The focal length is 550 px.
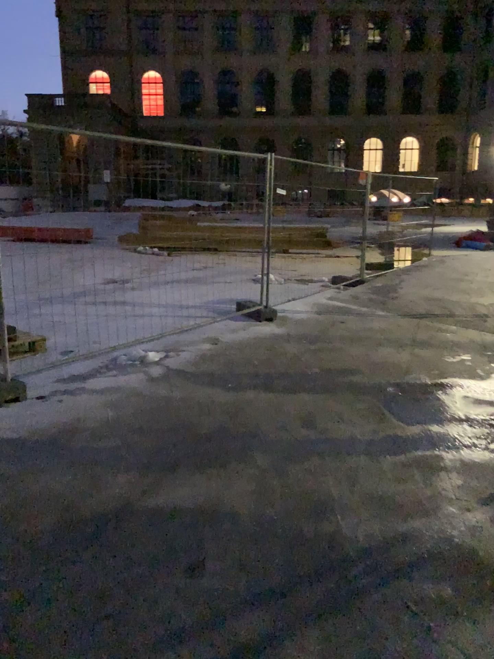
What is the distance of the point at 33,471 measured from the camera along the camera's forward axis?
3002 millimetres

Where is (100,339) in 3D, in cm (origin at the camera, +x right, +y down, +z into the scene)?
(-127, 15, 477)

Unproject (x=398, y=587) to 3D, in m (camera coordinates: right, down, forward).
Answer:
(0.61, 1.05, 2.18)

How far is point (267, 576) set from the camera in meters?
2.22

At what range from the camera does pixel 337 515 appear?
8.75 ft

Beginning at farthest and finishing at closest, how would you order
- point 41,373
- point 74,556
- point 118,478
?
point 41,373
point 118,478
point 74,556

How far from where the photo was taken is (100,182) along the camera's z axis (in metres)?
4.43

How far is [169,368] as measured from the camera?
187 inches

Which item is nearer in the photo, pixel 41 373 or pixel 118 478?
pixel 118 478

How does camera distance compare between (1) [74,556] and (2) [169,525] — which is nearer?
(1) [74,556]

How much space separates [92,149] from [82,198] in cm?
39

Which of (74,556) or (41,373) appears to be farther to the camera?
(41,373)

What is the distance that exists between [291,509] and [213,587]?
2.16 feet

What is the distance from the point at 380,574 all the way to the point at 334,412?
1.76 meters

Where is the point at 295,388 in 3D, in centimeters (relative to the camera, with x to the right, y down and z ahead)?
(40, 54, 441)

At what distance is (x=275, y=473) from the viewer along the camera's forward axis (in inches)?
120

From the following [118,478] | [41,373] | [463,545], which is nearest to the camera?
[463,545]

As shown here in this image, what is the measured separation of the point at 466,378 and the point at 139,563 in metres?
3.36

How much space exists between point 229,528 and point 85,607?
737mm

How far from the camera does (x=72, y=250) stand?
429 cm

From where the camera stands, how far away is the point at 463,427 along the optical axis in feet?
12.2

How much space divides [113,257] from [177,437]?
1.90 meters

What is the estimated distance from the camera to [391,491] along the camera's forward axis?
2.90m
